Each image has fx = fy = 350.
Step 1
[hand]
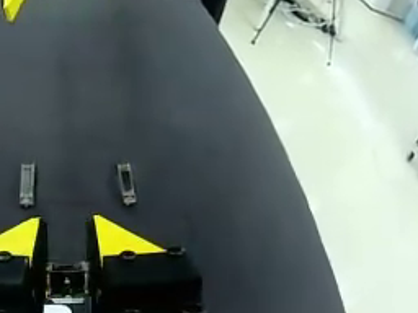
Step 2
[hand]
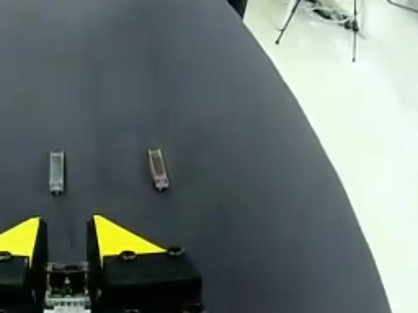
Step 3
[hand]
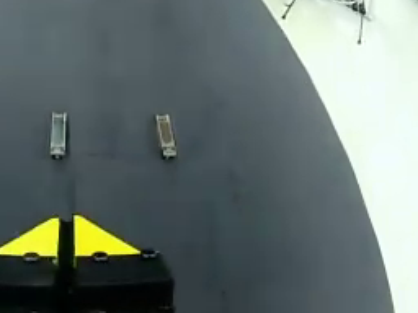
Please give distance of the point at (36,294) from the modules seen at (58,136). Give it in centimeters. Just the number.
27.9
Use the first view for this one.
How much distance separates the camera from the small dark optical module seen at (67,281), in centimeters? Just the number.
10.5
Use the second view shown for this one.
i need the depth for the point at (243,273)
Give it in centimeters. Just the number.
33.1
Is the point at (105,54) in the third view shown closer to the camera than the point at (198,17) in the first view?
yes
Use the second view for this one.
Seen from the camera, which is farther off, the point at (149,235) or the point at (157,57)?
point at (157,57)
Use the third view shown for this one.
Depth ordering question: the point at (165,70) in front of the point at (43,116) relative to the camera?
no
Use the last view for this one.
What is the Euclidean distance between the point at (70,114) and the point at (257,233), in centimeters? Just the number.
22.7
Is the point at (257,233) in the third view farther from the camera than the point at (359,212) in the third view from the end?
no
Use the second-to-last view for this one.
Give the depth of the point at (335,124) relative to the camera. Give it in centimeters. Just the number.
187.0
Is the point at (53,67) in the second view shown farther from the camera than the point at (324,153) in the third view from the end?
no
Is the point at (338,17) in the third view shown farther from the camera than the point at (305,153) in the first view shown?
yes
